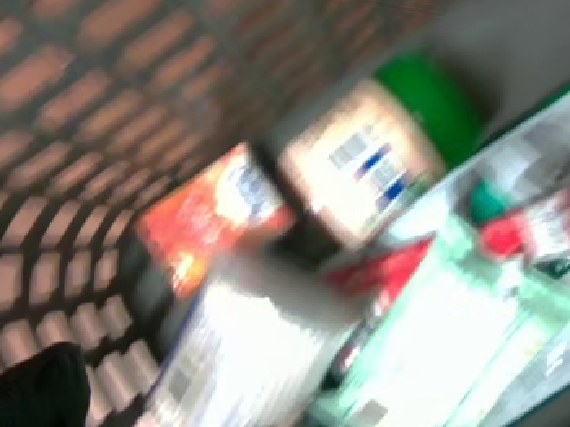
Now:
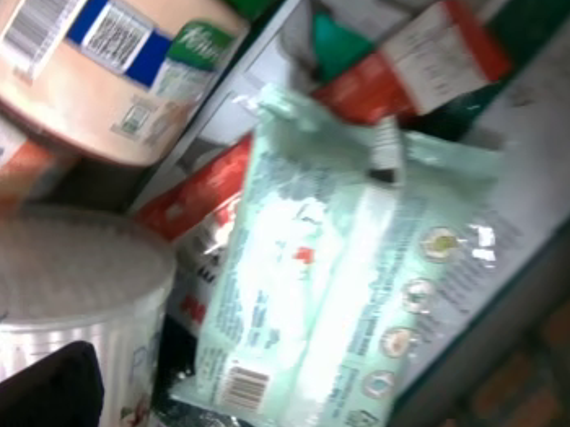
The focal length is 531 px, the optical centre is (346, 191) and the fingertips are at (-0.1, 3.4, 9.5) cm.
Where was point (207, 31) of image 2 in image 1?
[429, 177]
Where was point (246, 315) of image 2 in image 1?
[386, 367]
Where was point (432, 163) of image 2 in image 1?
[538, 290]
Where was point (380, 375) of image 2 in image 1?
out of view
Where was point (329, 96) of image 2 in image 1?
[482, 232]
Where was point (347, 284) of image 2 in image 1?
[463, 358]
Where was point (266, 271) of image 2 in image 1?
[408, 340]
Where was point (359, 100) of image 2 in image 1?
[500, 238]
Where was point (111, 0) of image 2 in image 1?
[391, 151]
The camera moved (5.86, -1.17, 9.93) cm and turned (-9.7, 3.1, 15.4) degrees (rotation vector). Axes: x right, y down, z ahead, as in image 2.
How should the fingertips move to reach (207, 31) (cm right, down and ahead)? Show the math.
Same point in image 1: (429, 177)
Lens distortion: small
Corrected for the turn = (429, 177) rotated by (9.7, -3.1, -15.4) degrees = (383, 69)
Shift in x = 383 - 207 = 176 px
Pixels from centre = 383 - 346 = 37 px
Depth = (focal length * move right - pixels from centre * move ahead) / shift = (531 * 5.86 - 37 * 9.93) / 176 = (3111.66 - 367.41) / 176 = 2744.25 / 176 = 15.6 cm
Right of the camera = (x - centre x) * depth / focal length = (207 - 346) * 15.6 / 531 = -4.1 cm
Down from the camera = (y - centre y) * depth / focal length = (31 - 191) * 15.6 / 531 = -4.7 cm
Offset = (right, down, depth) - fingertips = (-4.1, -4.7, 15.6) - (-0.1, 3.4, 9.5) = (-4.0, -8.1, 6.1) cm
Would closing now pinch that exact spot? no
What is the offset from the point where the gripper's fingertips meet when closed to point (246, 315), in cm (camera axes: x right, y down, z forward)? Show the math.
Same point in image 1: (386, 367)
Lens distortion: small
Corrected for the turn = (386, 367) rotated by (9.7, -3.1, -15.4) degrees = (388, 260)
Shift in x = 388 - 246 = 142 px
Pixels from centre = 388 - 346 = 42 px
Depth = (focal length * move right - pixels from centre * move ahead) / shift = (531 * 5.86 - 42 * 9.93) / 142 = (3111.66 - 417.06) / 142 = 2694.6 / 142 = 19.0 cm
Right of the camera = (x - centre x) * depth / focal length = (246 - 346) * 19.0 / 531 = -3.6 cm
Down from the camera = (y - centre y) * depth / focal length = (315 - 191) * 19.0 / 531 = 4.4 cm
Offset = (right, down, depth) - fingertips = (-3.6, 4.4, 19.0) - (-0.1, 3.4, 9.5) = (-3.5, 1.0, 9.5) cm
Would closing now pinch that exact spot? no
